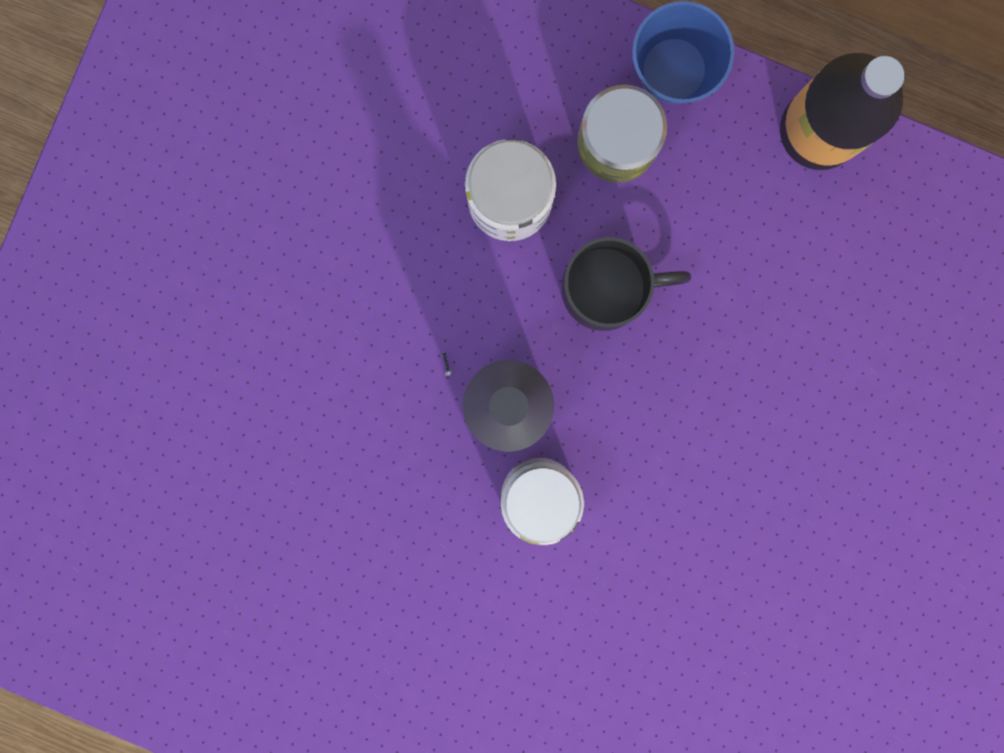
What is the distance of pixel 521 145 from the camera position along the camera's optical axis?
1.646 metres

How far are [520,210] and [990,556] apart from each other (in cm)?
55.2

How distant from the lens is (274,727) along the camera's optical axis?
1789mm

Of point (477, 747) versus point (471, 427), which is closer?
point (471, 427)

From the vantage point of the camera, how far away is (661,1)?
255.5 centimetres

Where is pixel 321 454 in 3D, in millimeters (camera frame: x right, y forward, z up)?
(-167, 1792, -72)

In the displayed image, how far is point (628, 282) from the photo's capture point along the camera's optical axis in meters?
1.789

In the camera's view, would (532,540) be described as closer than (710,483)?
Yes

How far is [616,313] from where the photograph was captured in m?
1.789

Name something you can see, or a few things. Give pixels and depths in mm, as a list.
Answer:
- cup (682, 52): 1791 mm
- bottle (842, 110): 1575 mm

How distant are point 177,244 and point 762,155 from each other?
21.51 inches

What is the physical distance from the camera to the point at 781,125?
1.781m

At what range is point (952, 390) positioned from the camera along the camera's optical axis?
5.880 feet

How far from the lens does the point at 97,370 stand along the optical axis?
1.793 m

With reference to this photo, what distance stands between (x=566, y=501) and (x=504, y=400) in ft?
0.595

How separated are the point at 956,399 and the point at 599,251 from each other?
357 millimetres

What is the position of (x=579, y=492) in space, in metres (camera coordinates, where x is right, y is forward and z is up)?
(0.067, 1.659, -0.099)

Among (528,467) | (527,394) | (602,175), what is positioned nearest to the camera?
(527,394)
